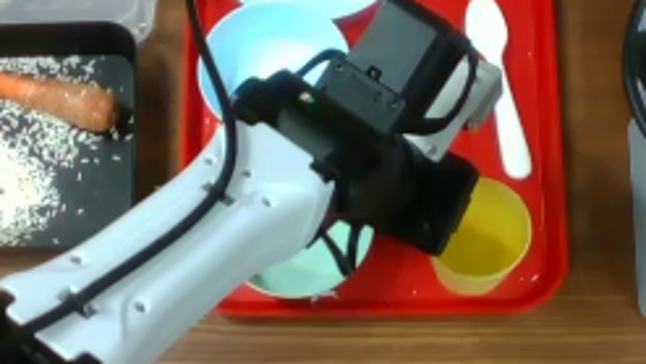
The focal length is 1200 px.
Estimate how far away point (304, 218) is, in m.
0.572
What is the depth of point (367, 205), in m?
0.638
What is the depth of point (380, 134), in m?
0.604
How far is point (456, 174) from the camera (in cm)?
75.3
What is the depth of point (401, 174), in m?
0.708
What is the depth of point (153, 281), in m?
0.492
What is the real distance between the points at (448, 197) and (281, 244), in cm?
20.5
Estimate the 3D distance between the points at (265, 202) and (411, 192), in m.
0.200
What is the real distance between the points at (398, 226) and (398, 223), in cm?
0.2
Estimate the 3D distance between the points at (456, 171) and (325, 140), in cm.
18.5
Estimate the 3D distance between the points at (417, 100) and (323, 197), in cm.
12.4
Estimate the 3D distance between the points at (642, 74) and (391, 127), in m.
0.145
